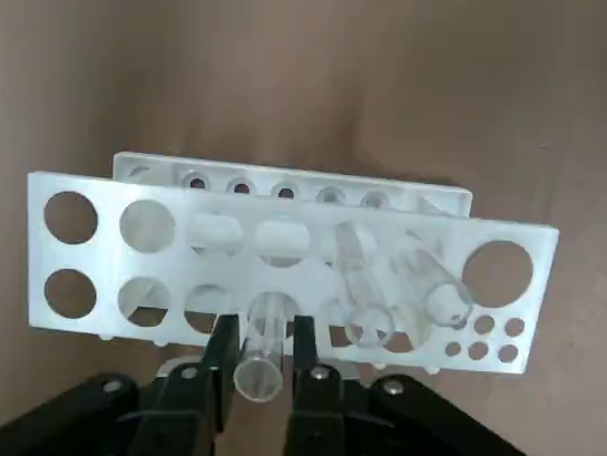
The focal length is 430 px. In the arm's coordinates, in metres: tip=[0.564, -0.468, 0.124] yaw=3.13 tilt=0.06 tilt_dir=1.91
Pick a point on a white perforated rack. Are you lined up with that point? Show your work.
White perforated rack: pixel (290, 261)
Spot straight below the gripper: (267, 339)
Gap right in the image ≈ 0.008 m
Gap up in the image ≈ 0.020 m
Image right, in the arm's axes = (cos(yaw), sin(yaw)) = (cos(3.13), sin(3.13)) = (-1.000, 0.012)
Image up, in the arm's axes = (-sin(yaw), cos(yaw)) = (-0.012, -1.000)
Move = gap right · image right + gap up · image up = 0.008 · (-1.000, 0.012) + 0.020 · (-0.012, -1.000) = (-0.008, -0.020) m
Goal = tip + move = (0.564, -0.468) + (-0.008, -0.020) = (0.556, -0.488) m
Distance to move = √((-0.008)² + (-0.020)²) = 0.022 m
Lined up (within 0.02 m)? 0.022 ≥ 0.02, so no
